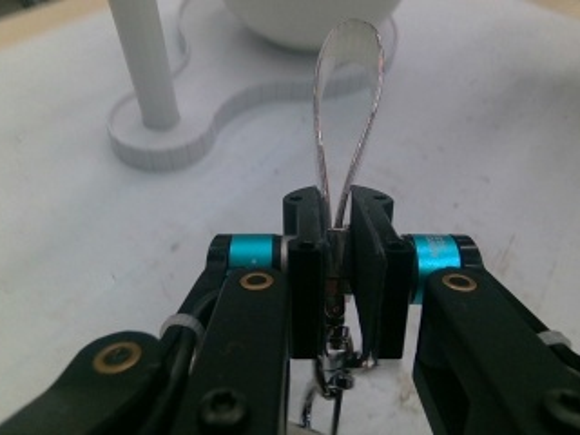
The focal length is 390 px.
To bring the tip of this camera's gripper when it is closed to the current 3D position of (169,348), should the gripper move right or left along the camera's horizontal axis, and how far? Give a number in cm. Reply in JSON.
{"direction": "left", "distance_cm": 3.2}

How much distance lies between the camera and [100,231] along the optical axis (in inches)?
7.44

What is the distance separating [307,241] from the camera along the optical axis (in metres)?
0.083

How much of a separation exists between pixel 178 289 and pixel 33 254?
69mm

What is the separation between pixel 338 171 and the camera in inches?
8.85

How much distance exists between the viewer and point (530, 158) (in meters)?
0.244

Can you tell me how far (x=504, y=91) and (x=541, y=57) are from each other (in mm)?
74

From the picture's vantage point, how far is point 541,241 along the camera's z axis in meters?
0.205

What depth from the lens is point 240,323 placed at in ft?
0.206

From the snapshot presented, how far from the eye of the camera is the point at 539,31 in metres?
0.352

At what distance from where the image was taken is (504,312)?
0.064 m

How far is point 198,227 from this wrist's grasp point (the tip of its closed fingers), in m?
0.100

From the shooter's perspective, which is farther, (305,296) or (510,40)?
(510,40)

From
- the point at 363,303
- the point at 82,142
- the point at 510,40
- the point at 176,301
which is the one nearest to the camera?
the point at 363,303

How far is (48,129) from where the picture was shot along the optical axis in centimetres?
22.8

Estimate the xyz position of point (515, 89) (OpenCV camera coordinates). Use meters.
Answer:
(0.170, -0.096, 0.290)

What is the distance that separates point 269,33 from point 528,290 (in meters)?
0.209

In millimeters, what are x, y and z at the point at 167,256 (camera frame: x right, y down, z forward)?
(-57, 18, 183)

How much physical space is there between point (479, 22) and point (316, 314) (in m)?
0.374

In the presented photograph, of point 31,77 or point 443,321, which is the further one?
point 31,77

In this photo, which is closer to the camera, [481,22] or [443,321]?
[443,321]

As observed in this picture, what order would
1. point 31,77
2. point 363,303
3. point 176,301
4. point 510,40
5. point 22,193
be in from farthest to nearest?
1. point 510,40
2. point 31,77
3. point 22,193
4. point 176,301
5. point 363,303

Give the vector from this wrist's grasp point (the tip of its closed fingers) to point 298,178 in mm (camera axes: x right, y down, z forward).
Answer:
(-8, -28, 107)

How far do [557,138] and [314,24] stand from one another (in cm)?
17.9

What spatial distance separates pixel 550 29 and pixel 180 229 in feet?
1.250

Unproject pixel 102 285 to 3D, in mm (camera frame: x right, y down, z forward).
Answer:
(-82, 30, 172)

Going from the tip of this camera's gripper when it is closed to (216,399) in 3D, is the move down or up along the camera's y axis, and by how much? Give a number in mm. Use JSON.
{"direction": "down", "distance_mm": 16}
